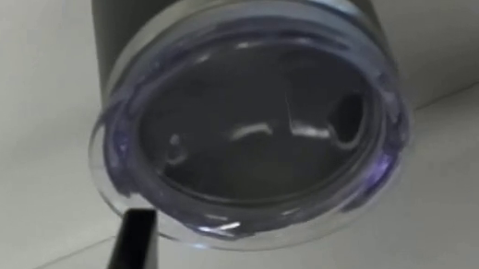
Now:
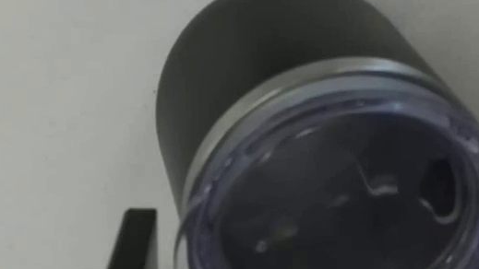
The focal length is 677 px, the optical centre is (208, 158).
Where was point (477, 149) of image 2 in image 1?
[391, 99]
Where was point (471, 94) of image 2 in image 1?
[400, 13]
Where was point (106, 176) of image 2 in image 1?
[32, 18]
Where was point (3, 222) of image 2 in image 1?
out of view
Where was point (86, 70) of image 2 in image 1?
out of view
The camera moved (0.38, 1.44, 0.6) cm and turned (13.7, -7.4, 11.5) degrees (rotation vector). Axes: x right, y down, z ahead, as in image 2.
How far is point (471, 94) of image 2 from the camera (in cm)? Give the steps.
Same point in image 1: (400, 13)
Lens distortion: small
With the camera's turn undone = (400, 13) rotated by (-13.7, 7.4, -11.5) degrees = (474, 129)
Disparity in y = 129 − 94 = 35 px
Pixels from centre = 129 − 158 = -29 px
Depth = (focal length × move down − pixels from centre × move ahead) / disparity = (677 × 1.44 − (-29) × 0.6) / 35 = (974.88 − (-17.4)) / 35 = 992.28 / 35 = 28.4 cm
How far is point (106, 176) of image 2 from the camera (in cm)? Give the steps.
Same point in image 1: (32, 18)
Lens distortion: small
With the camera's turn undone = (32, 18) rotated by (-13.7, 7.4, -11.5) degrees = (117, 210)
Disparity in y = 210 − 176 = 34 px
Pixels from centre = 210 − 158 = 52 px
Depth = (focal length × move down − pixels from centre × move ahead) / disparity = (677 × 1.44 − 52 × 0.6) / 34 = (974.88 − 31.2) / 34 = 943.68 / 34 = 27.8 cm
